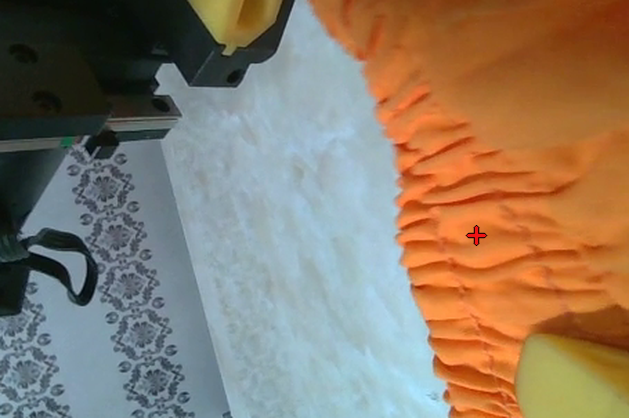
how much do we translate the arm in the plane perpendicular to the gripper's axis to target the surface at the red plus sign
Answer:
3.9 cm right, then 1.8 cm up
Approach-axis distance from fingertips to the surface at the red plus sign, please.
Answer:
1.2 cm
